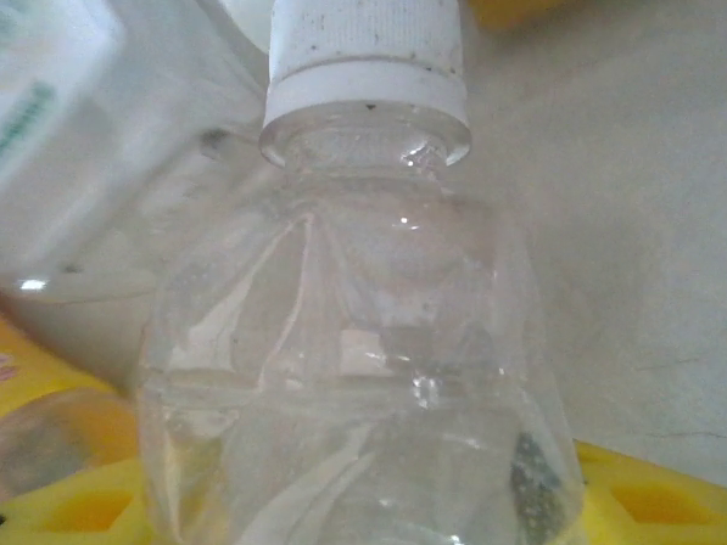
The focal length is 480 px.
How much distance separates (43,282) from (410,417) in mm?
103

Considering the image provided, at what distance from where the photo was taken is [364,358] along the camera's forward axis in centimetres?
6.4

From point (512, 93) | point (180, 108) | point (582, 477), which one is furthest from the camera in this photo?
point (512, 93)

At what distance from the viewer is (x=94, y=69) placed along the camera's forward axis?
0.101 meters

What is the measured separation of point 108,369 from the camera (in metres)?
0.175

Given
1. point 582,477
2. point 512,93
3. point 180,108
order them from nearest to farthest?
point 582,477 < point 180,108 < point 512,93

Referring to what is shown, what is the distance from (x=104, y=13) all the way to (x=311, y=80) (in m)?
0.054

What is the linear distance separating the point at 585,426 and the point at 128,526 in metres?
0.101

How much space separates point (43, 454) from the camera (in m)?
0.139

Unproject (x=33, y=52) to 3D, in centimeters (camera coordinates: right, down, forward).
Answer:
(-7.5, -5.0, 10.9)

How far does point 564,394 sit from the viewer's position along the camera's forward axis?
11.7 centimetres

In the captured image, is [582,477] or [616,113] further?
[616,113]

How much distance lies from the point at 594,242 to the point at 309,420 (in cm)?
8.5

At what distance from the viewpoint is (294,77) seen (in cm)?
8.0

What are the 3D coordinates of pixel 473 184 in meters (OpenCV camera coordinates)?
(0.028, -0.023, 0.124)

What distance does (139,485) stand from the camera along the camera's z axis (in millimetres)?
69

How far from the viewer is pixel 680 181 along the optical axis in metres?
0.106

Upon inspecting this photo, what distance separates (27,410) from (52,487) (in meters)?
0.078

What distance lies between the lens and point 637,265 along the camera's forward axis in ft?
0.361

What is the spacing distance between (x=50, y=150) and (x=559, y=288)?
12.3 centimetres

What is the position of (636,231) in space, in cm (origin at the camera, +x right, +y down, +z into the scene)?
(6.3, -0.9, 11.0)

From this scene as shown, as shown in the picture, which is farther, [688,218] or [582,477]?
[688,218]

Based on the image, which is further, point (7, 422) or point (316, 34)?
point (7, 422)
